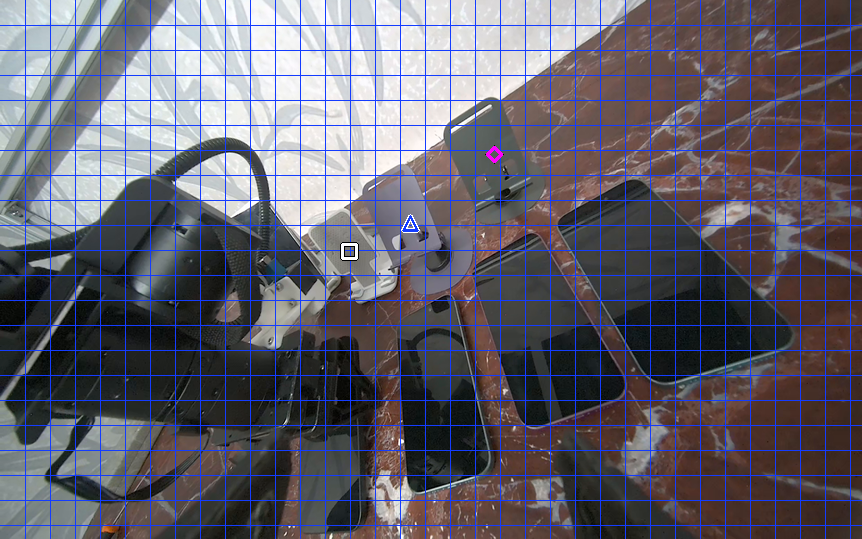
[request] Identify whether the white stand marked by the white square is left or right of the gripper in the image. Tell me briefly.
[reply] I'd say left.
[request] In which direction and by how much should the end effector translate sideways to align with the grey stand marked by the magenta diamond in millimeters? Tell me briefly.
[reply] My estimate is 75mm to the right.
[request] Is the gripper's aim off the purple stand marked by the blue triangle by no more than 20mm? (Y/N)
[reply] Y
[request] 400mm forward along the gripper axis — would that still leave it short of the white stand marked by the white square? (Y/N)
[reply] N
